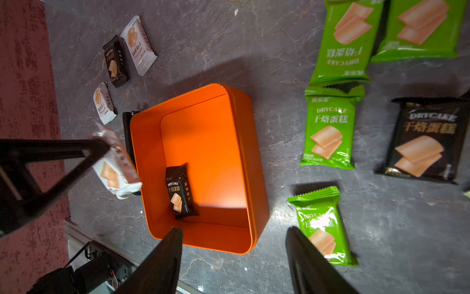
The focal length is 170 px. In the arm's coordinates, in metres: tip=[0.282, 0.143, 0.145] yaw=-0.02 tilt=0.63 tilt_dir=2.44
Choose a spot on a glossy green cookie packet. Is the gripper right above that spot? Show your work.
Glossy green cookie packet: pixel (353, 17)
Spot straight below the gripper: (284, 178)
Error right in the image ≈ 0.062 m
Error up in the image ≈ 0.155 m
Image right, in the arm's axes = (cos(yaw), sin(yaw)) = (cos(-0.02), sin(-0.02)) = (1.000, -0.020)
Image up, in the arm's axes = (-sin(yaw), cos(yaw)) = (0.020, 1.000)
Move = error right * image right + error up * image up = 0.062 * (1.000, -0.020) + 0.155 * (0.020, 1.000) = (0.065, 0.154) m
Target = tip + move = (0.282, 0.143) + (0.065, 0.154) = (0.347, 0.297) m
Distance to move = sqrt(0.065^2 + 0.154^2) = 0.167 m
Lined up (within 0.02 m)? 0.167 >= 0.02, so no
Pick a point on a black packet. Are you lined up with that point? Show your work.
Black packet: pixel (115, 58)
Spot straight below the gripper: (284, 178)
Error right in the image ≈ -0.338 m
Error up in the image ≈ 0.191 m
Image right, in the arm's axes = (cos(yaw), sin(yaw)) = (cos(-0.02), sin(-0.02)) = (1.000, -0.020)
Image up, in the arm's axes = (-sin(yaw), cos(yaw)) = (0.020, 1.000)
Move = error right * image right + error up * image up = -0.338 * (1.000, -0.020) + 0.191 * (0.020, 1.000) = (-0.334, 0.198) m
Target = tip + move = (0.282, 0.143) + (-0.334, 0.198) = (-0.052, 0.341) m
Distance to move = sqrt((-0.334)^2 + 0.198^2) = 0.388 m
Lined up (within 0.02 m)? 0.388 >= 0.02, so no
